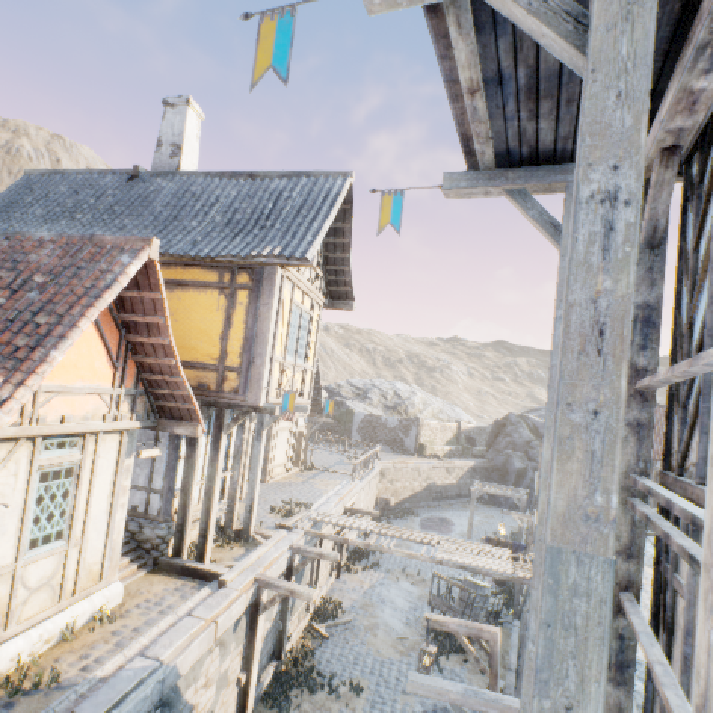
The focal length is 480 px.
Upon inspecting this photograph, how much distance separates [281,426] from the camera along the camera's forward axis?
2283 cm

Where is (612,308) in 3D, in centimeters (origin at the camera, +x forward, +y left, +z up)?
(213, -107, 20)

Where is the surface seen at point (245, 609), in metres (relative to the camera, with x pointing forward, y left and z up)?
(10.02, 2.38, -5.35)

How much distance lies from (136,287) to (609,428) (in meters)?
7.29

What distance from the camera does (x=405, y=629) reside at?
16639 mm

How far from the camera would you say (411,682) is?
24.9 ft

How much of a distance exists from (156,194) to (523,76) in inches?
444

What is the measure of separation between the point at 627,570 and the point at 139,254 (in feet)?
22.8

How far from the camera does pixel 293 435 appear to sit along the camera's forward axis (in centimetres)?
2484

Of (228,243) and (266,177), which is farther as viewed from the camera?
(266,177)

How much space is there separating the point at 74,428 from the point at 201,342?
12.3ft

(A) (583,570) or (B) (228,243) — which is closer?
(A) (583,570)

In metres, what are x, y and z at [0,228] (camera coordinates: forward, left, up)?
(11.57, 9.01, 3.22)

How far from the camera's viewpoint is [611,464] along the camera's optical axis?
2067 mm

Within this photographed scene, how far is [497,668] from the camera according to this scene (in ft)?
32.1

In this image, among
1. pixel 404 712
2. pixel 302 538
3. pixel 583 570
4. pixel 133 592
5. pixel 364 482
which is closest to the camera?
pixel 583 570

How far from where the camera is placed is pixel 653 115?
13.5ft

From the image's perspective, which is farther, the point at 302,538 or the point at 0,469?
the point at 302,538

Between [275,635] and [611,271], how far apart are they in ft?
44.7

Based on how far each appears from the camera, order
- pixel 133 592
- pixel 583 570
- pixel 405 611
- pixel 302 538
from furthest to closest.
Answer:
pixel 405 611
pixel 302 538
pixel 133 592
pixel 583 570

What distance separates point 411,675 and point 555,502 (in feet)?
23.4

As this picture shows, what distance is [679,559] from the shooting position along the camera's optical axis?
150 inches

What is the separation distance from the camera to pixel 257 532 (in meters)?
13.4
